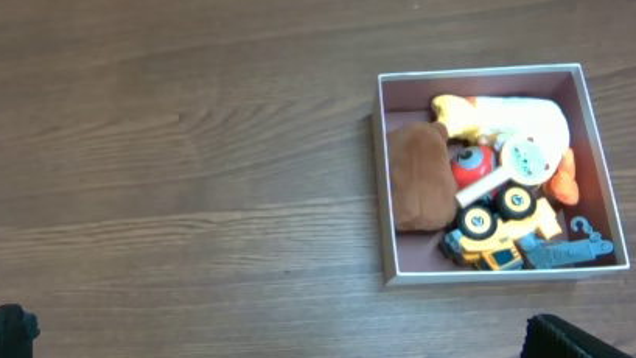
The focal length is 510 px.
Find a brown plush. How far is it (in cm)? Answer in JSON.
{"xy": [422, 178], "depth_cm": 46.0}
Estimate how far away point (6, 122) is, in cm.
61.3
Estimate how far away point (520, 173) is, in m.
0.462
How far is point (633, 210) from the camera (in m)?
0.515
